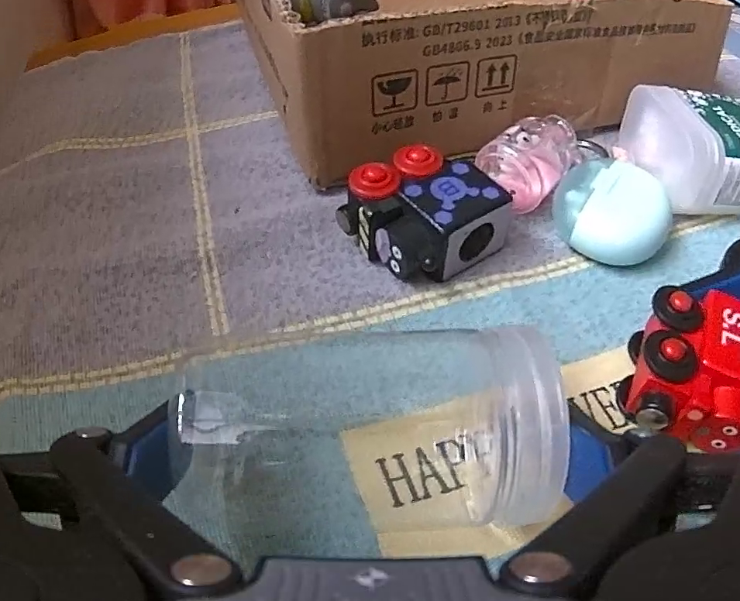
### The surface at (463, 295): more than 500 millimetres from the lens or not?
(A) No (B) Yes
A

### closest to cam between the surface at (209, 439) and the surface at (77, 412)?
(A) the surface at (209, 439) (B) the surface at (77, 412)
A

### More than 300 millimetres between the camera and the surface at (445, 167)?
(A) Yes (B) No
B

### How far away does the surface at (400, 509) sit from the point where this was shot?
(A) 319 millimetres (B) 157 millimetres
B

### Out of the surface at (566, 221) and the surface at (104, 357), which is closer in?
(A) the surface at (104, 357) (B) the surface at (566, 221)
A

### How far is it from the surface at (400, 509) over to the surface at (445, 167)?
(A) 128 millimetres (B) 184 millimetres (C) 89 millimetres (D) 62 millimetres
A

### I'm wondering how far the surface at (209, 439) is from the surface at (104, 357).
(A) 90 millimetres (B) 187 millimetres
A

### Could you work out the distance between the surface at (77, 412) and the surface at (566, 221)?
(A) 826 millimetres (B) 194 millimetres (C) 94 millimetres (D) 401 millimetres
B

